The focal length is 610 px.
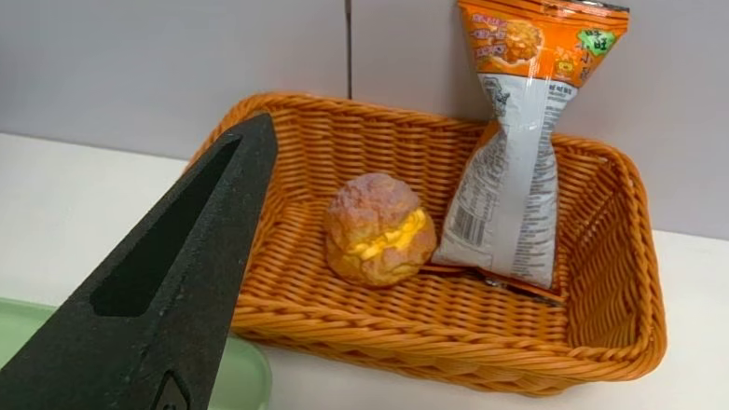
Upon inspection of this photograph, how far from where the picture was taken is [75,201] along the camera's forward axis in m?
0.510

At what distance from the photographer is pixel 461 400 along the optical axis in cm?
38.2

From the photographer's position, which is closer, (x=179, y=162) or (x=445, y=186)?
(x=445, y=186)

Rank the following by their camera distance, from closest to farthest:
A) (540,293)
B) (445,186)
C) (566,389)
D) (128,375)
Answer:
1. (128,375)
2. (566,389)
3. (540,293)
4. (445,186)

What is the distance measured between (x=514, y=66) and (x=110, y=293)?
12.19 inches

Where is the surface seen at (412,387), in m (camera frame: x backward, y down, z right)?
(-0.391, 0.115, 0.032)

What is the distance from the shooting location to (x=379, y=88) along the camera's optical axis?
1.464 feet

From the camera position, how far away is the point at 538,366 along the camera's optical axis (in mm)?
301

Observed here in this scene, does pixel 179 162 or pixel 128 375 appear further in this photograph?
pixel 179 162

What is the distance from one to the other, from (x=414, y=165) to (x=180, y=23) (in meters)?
0.198

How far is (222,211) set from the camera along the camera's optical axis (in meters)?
0.094

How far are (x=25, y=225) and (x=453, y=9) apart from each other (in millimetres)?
355

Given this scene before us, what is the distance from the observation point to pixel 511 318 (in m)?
0.410

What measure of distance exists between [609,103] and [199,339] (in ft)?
1.281

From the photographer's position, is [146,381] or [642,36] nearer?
[146,381]

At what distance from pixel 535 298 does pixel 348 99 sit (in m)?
0.201

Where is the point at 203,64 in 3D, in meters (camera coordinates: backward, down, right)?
(-0.469, -0.106, -0.119)

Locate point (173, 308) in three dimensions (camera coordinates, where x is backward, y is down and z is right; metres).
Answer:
(-0.079, 0.013, -0.023)

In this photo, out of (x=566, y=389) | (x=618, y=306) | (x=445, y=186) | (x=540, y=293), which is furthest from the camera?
(x=445, y=186)

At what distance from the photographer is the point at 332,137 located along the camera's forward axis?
46.6 cm

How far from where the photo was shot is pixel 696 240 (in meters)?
0.478

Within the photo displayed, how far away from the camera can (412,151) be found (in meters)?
0.456

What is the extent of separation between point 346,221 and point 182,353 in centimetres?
32.5
